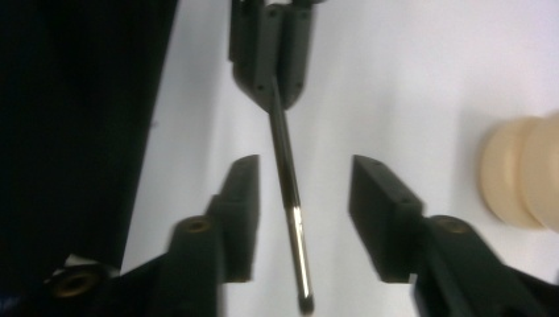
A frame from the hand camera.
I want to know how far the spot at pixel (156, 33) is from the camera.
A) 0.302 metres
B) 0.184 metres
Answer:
B
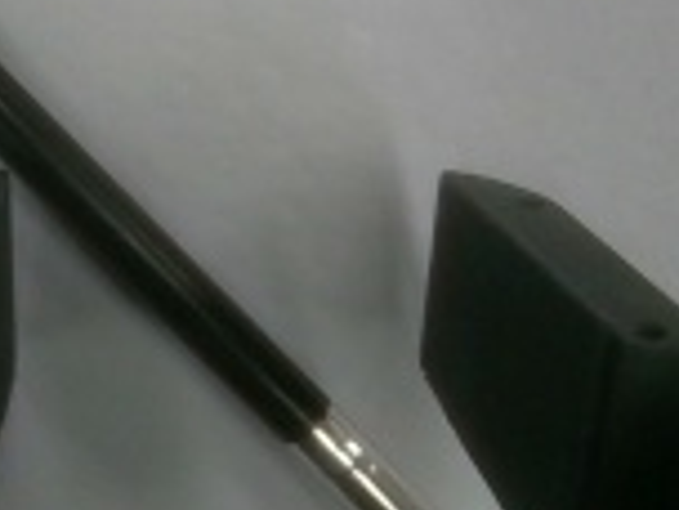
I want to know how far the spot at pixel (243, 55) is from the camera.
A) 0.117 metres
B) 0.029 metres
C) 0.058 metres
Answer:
A
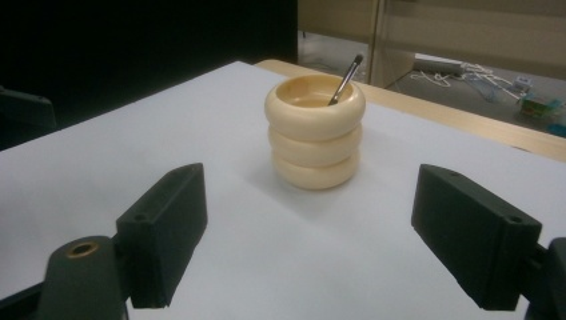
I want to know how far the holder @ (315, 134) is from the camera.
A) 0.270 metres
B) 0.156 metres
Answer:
A
